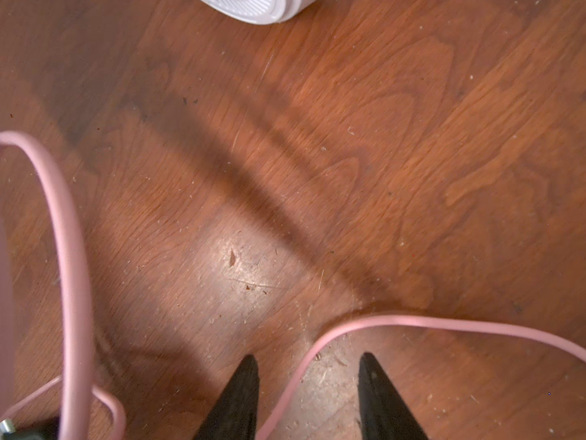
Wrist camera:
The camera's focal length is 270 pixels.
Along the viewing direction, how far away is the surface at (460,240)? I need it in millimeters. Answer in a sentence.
From where the picture was taken, the surface at (460,240) is about 120 mm away.

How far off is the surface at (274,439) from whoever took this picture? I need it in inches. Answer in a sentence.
Relative to the camera, the surface at (274,439) sits at a depth of 6.2 in.

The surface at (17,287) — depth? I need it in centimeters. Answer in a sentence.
The camera is separated from the surface at (17,287) by 24.4 cm.

